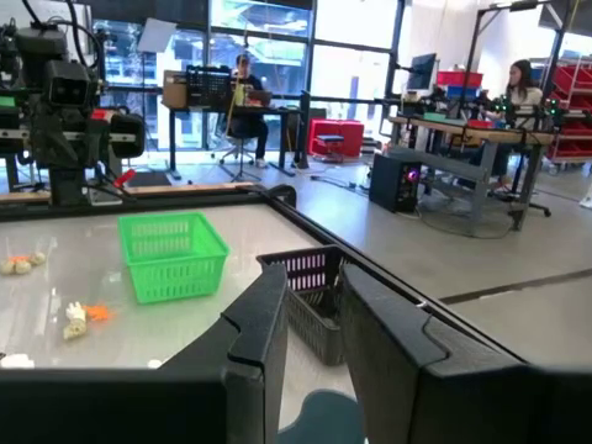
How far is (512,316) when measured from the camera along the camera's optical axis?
1.984 metres

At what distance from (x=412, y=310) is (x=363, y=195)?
11.668 ft

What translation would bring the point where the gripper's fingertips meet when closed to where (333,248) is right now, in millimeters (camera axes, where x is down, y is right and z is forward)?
(14, 38, 377)

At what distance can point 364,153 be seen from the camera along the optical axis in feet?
13.530

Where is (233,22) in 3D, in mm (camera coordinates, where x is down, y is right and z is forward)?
(-1595, -501, 3174)

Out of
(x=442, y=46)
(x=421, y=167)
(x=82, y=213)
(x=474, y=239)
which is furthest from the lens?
(x=442, y=46)

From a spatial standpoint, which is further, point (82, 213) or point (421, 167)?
point (421, 167)

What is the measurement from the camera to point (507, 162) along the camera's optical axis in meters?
3.408

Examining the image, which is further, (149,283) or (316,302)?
(316,302)

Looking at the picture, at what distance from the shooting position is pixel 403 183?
3.365 metres

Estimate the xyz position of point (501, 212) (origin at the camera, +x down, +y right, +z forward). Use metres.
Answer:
(-0.081, 1.783, 3.537)

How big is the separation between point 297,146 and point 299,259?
131.38 inches

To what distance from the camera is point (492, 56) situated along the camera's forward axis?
3.166 m

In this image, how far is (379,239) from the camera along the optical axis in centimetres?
267.9

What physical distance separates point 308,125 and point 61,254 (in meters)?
3.393

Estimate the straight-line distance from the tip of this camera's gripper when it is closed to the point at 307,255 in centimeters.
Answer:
36.0

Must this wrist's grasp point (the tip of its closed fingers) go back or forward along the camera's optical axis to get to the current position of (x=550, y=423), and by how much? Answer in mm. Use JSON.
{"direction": "back", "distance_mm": 72}

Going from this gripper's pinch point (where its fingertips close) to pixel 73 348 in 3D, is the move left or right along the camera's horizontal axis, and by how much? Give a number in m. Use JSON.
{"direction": "left", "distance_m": 0.196}

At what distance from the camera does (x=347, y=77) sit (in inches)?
148.09

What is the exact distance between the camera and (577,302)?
7.145ft

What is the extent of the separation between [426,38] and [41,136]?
153.67 inches

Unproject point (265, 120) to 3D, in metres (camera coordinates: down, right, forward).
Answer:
(-0.909, -0.274, 3.573)

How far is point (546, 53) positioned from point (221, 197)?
3.205 m

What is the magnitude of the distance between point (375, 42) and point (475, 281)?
2559 millimetres

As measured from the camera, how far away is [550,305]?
2118mm

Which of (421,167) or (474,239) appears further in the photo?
(421,167)

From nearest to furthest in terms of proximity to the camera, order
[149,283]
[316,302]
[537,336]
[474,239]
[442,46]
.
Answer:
1. [149,283]
2. [316,302]
3. [537,336]
4. [474,239]
5. [442,46]
